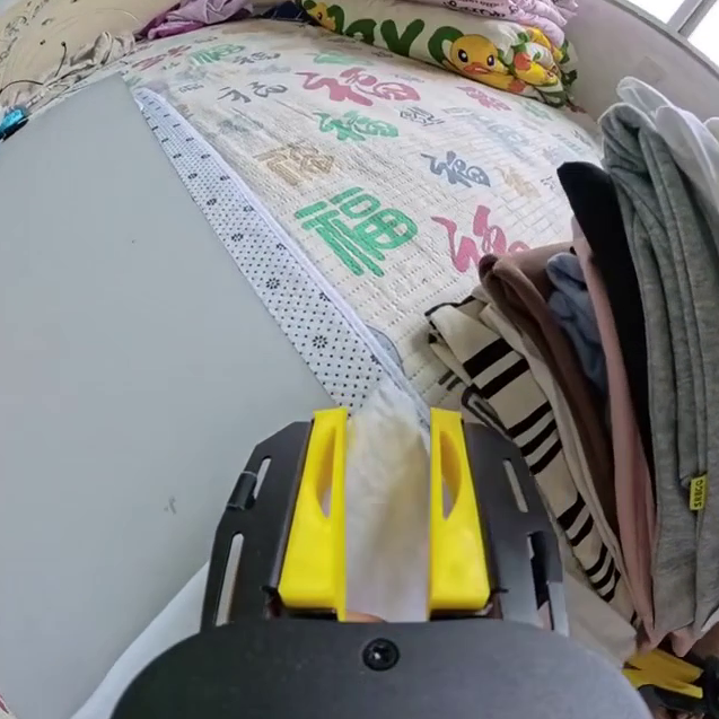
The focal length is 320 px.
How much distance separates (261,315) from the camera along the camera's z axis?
228 millimetres

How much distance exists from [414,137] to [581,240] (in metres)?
0.33

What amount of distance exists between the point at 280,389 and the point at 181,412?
6.6cm

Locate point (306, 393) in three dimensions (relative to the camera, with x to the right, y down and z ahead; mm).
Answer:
(-34, 21, 199)

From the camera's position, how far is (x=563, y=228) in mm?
363

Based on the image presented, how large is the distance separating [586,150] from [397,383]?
86.7 centimetres

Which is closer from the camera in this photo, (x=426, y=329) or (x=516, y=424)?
(x=516, y=424)

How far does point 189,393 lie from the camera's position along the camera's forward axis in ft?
0.61

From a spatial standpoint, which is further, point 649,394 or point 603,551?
point 603,551

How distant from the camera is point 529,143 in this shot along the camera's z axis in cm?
48.6

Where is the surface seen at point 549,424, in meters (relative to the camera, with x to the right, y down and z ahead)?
(0.145, 0.047, 0.211)

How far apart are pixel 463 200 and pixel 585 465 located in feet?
1.01

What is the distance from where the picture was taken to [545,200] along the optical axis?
386 millimetres

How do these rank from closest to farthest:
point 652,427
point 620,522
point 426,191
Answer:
point 652,427 < point 620,522 < point 426,191

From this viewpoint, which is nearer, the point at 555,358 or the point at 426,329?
the point at 555,358

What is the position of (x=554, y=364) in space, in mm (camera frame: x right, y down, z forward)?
(146, 0, 210)

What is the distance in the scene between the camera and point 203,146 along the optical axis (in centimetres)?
32.8

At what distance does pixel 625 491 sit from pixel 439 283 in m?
0.23

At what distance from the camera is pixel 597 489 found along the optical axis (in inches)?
7.61

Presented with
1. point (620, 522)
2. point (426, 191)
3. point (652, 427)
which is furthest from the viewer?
point (426, 191)

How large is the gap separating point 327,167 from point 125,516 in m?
0.37

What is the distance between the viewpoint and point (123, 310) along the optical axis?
0.691 ft

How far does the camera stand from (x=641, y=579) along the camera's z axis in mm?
145
